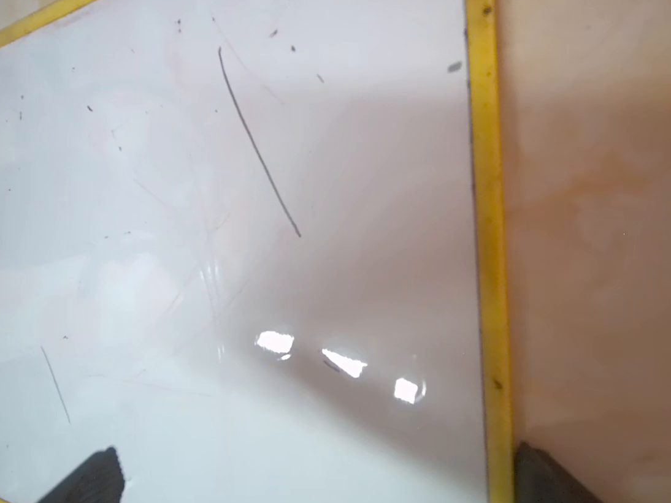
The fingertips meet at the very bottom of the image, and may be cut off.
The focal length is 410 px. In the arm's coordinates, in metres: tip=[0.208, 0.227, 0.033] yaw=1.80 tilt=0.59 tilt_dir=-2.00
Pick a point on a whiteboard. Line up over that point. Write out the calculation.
Whiteboard: at (200, 263)
Going straight down, the gripper lands at: (354, 426)
Gap right in the picture ≈ -0.053 m
Gap up in the picture ≈ 0.041 m
Picture right, in the arm's axes = (cos(yaw), sin(yaw)) = (cos(1.80), sin(1.80)) = (-0.227, 0.974)
Picture up, in the arm's axes = (-sin(yaw), cos(yaw)) = (-0.974, -0.227)
Move = gap right × picture right + gap up × picture up = -0.053 × (-0.227, 0.974) + 0.041 × (-0.974, -0.227) = (-0.028, -0.061) m
Target = tip + move = (0.208, 0.227) + (-0.028, -0.061) = (0.180, 0.166) m
Length of the move = √((-0.028)² + (-0.061)²) = 0.067 m
Lined up before moving (within 0.02 m)? 0.067 ≥ 0.02, so no
